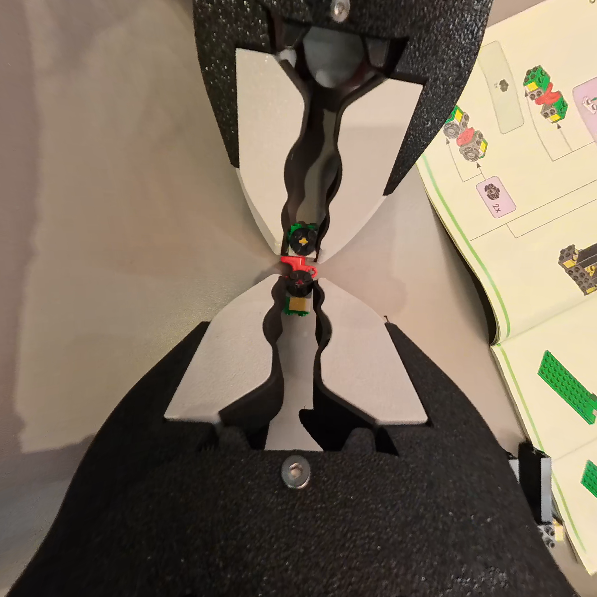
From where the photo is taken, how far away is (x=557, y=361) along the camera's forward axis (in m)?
0.18

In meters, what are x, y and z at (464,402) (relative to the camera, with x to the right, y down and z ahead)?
(0.044, 0.028, 0.067)

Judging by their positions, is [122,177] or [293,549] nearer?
[293,549]

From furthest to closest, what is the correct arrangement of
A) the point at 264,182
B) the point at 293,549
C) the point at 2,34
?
1. the point at 2,34
2. the point at 264,182
3. the point at 293,549

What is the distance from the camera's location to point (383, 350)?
0.272 feet

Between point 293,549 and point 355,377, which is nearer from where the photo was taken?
point 293,549

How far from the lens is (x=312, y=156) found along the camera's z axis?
0.16m

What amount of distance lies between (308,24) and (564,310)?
0.728 ft

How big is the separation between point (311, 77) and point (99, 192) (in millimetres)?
145

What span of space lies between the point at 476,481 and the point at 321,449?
144 millimetres

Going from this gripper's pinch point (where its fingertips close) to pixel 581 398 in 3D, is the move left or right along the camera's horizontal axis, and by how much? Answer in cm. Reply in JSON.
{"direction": "right", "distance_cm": 20.7}

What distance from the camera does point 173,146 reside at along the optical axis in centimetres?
15.3

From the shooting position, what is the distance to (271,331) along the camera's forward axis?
9.8 cm

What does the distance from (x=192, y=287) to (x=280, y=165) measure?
0.306 feet

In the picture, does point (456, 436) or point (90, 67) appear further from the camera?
point (90, 67)

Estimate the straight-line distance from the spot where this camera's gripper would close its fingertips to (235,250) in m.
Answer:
0.05

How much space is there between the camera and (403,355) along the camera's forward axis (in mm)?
81

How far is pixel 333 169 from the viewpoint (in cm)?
16.1

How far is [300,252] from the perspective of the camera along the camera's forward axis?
146 mm

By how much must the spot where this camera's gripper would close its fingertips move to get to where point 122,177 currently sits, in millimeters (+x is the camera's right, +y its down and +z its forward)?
(-108, -64, 9)

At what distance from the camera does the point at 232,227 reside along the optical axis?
0.16m

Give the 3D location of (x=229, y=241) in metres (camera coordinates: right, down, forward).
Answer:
(-0.044, -0.036, 0.160)

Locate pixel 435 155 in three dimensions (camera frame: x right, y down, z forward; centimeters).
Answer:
(8.9, -9.3, 16.3)

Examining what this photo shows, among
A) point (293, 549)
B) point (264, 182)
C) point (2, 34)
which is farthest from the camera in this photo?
point (2, 34)

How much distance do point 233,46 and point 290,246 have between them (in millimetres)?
85

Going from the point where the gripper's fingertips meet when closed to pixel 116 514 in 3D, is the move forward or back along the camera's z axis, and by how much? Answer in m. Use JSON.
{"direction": "back", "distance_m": 0.100}

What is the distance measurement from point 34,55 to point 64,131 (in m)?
0.04
